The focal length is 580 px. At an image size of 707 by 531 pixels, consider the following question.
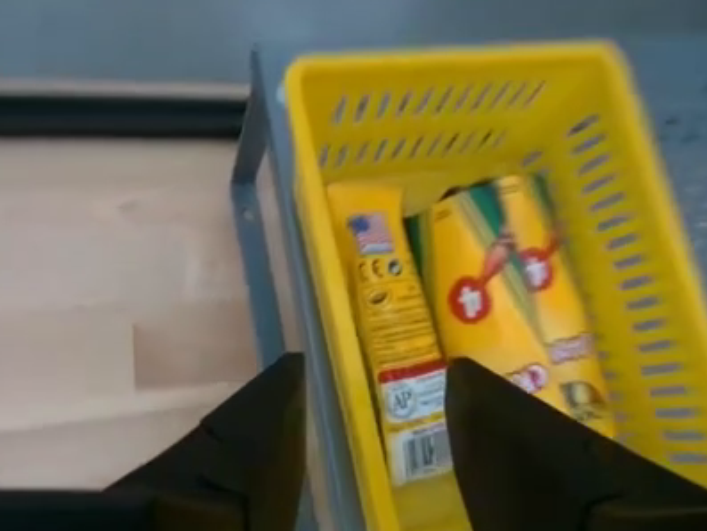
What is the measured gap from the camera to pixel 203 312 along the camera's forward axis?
341mm

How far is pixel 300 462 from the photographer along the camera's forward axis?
9.3 centimetres

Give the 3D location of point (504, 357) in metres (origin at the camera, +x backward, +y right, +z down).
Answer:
(-0.206, 0.053, 0.032)

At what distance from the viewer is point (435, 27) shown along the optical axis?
0.457m

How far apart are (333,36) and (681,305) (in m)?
0.316

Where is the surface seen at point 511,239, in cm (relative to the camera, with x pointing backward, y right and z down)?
(-21.9, 5.9, -1.0)

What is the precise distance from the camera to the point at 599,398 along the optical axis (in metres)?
0.212

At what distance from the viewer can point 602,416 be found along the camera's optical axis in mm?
211

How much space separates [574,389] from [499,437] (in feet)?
0.465

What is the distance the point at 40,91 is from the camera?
0.335 m

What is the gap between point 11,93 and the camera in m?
0.329

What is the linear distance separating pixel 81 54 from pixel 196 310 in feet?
0.596

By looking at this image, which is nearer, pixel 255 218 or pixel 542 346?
pixel 542 346

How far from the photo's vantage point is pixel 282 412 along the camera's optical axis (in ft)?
0.260

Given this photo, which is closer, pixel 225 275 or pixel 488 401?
pixel 488 401

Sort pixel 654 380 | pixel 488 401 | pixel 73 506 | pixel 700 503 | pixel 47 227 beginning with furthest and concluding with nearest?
pixel 47 227, pixel 654 380, pixel 488 401, pixel 700 503, pixel 73 506

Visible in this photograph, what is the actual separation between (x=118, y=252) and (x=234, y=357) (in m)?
0.093
